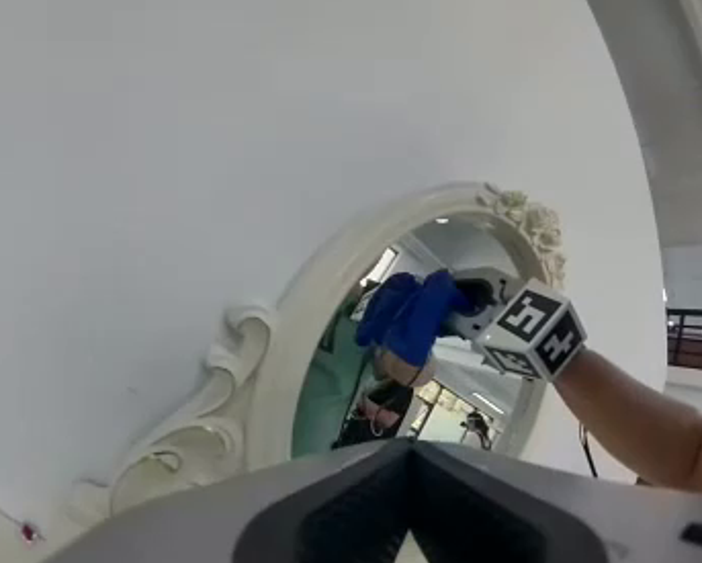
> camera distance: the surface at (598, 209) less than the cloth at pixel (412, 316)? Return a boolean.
False
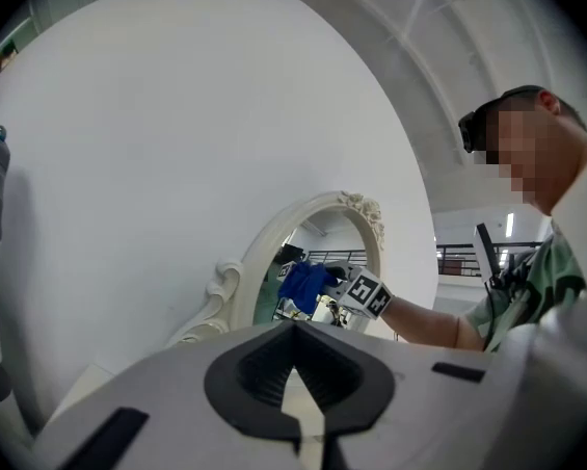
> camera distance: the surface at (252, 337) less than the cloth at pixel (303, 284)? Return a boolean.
True
